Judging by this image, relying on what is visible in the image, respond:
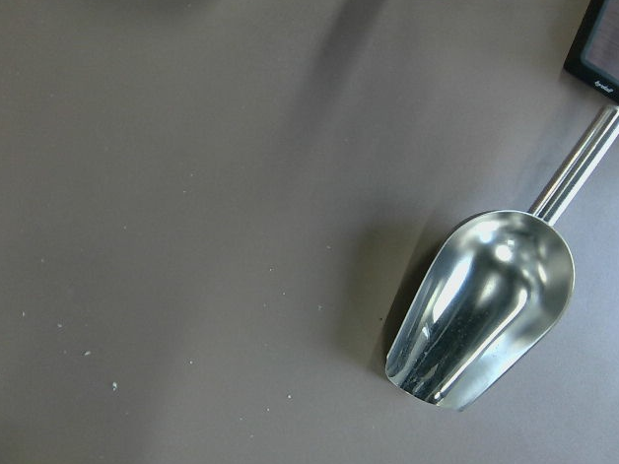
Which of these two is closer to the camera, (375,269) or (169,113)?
(169,113)

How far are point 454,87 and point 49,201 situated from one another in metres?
0.295

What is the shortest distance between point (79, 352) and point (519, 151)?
0.345 meters

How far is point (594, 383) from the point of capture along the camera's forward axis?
1.177 feet

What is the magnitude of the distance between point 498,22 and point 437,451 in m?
0.329

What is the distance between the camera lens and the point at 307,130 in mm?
323

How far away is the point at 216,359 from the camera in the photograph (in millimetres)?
306

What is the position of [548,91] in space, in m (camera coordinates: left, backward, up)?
(-0.189, -0.359, 0.112)

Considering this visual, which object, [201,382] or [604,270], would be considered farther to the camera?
[604,270]

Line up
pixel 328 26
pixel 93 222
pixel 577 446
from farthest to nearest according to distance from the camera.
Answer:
pixel 577 446, pixel 328 26, pixel 93 222

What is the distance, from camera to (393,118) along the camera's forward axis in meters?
0.335

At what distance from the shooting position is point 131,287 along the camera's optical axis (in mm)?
298

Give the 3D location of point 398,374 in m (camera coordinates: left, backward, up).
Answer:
(-0.062, -0.319, -0.100)

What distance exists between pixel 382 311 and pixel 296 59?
0.191 meters

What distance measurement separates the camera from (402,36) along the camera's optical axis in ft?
1.110

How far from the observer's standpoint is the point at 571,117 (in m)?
0.362

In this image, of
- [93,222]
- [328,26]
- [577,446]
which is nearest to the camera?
[93,222]

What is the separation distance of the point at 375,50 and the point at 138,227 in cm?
20.9

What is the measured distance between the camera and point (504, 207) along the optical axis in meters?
0.351

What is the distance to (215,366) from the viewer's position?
1.004 feet

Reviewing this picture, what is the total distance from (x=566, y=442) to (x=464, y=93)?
28.2cm

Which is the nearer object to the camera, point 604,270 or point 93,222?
point 93,222

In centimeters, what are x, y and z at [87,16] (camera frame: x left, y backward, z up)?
(14.6, -29.8, 14.2)
